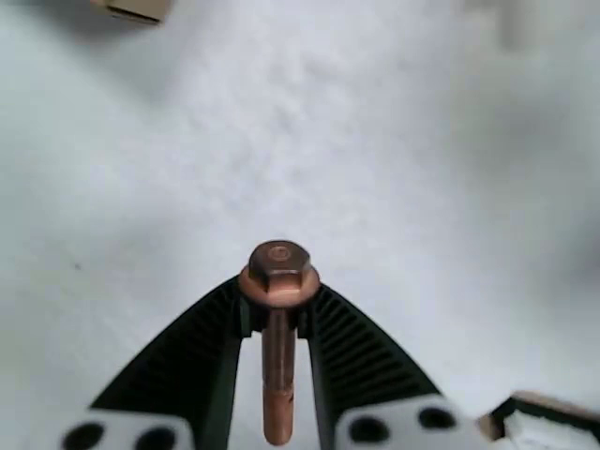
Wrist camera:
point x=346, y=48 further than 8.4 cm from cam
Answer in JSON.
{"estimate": true}
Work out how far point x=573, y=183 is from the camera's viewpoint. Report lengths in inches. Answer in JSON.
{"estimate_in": 7.9}
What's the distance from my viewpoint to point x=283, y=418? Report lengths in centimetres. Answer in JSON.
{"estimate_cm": 13.9}
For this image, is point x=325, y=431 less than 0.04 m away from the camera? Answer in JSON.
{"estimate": false}
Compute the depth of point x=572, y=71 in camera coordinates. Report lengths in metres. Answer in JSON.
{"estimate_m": 0.186}
